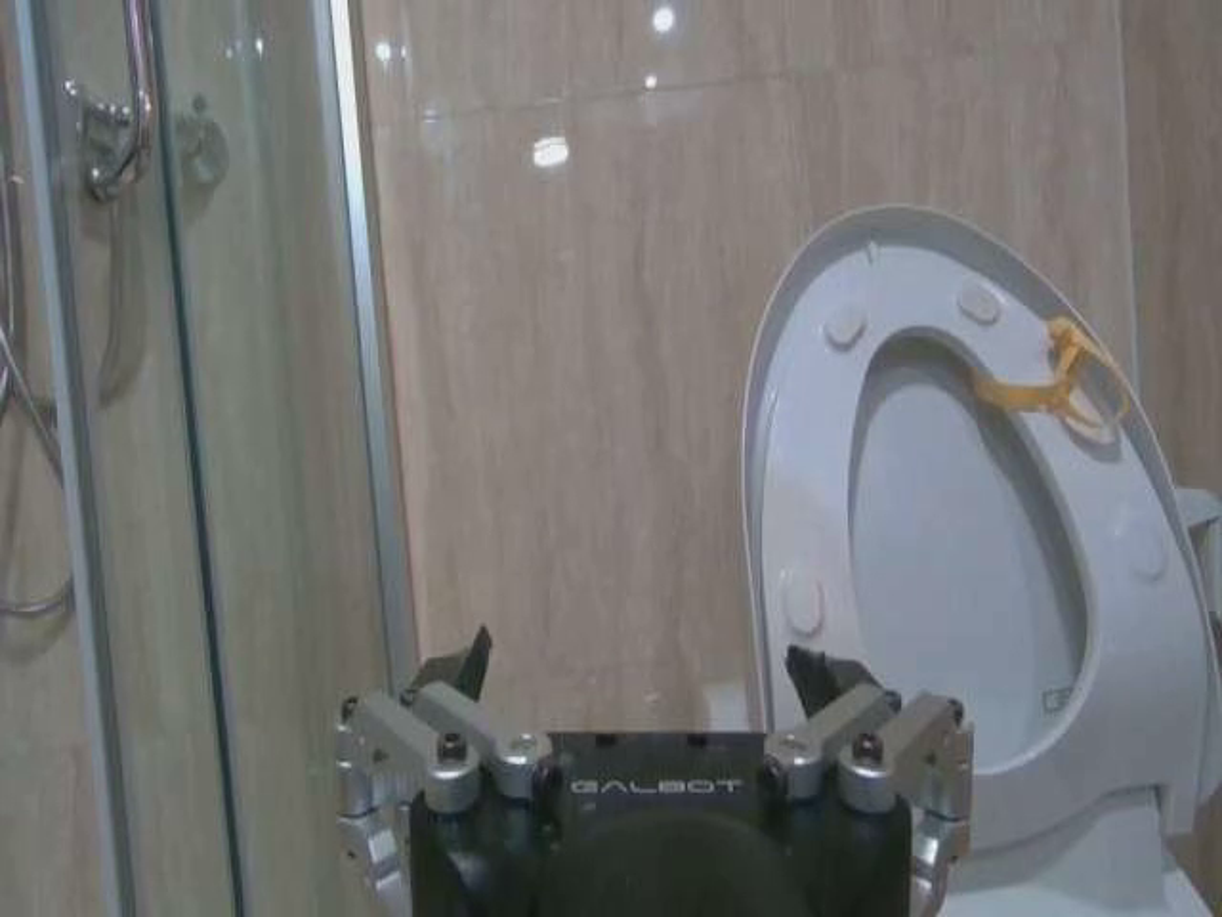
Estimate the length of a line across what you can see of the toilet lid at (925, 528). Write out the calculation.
Physical size ~ 36.6 cm
Endpoints: (749, 544), (1175, 506)
Size in pixels = sqrt((1175 - 749)**2 + (544 - 506)**2) = 428 px
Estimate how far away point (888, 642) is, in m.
0.57
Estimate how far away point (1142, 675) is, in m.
0.51
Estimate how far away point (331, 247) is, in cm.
77.6
